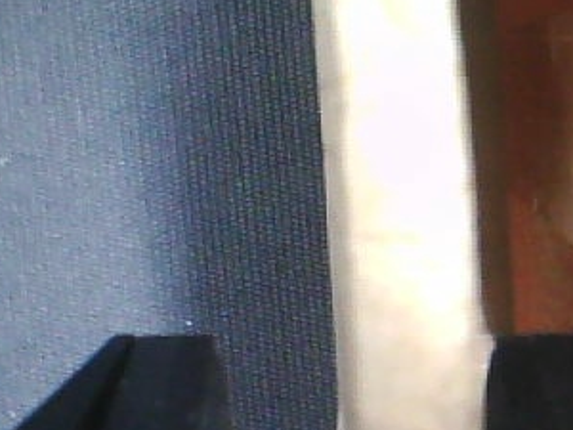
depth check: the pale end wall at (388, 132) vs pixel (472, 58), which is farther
pixel (472, 58)
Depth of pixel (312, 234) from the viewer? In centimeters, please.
~25.9 cm
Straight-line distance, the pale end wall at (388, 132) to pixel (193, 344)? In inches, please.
~1.2 in
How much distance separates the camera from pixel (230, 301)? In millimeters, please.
~269 mm
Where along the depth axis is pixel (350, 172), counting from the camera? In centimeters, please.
~10.2 cm
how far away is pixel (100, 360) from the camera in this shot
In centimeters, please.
~10.6 cm
